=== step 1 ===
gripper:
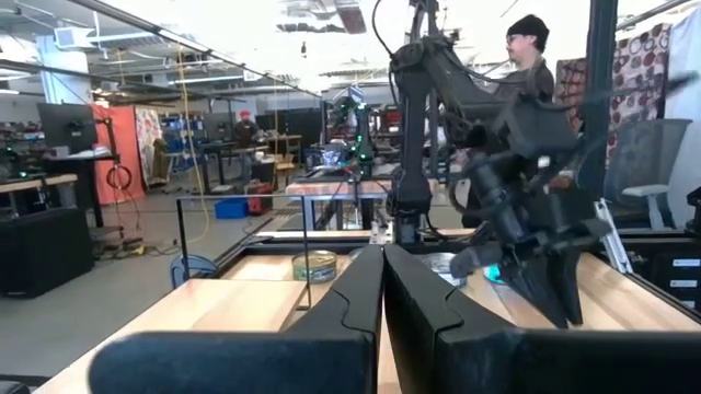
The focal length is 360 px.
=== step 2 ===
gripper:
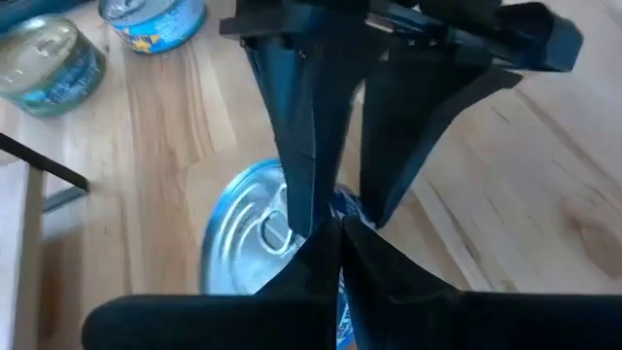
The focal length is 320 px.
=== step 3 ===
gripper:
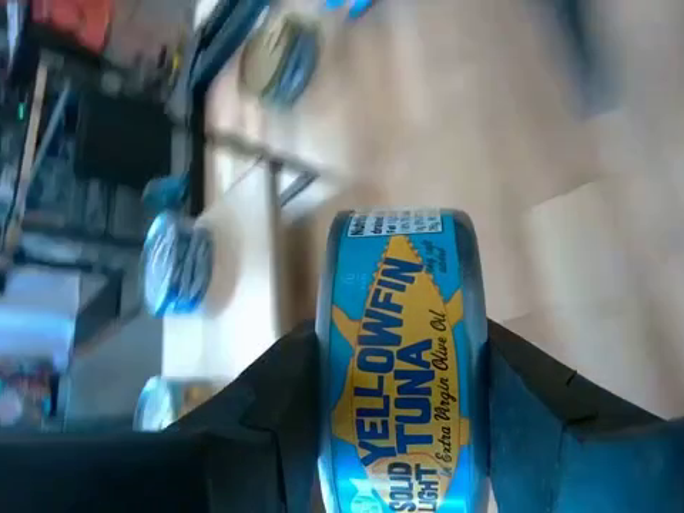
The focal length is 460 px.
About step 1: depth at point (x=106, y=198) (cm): 428
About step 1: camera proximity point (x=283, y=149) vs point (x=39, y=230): point (x=39, y=230)
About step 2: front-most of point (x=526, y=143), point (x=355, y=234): point (x=355, y=234)
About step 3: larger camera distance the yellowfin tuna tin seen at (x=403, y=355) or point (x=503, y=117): point (x=503, y=117)
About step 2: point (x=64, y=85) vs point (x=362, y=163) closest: point (x=362, y=163)
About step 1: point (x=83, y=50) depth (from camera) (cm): 460
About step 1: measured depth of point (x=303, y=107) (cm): 472
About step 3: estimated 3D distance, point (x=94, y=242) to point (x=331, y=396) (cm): 396
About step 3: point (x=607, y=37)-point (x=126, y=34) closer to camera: point (x=607, y=37)
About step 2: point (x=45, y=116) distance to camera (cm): 27
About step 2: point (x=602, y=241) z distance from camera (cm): 15
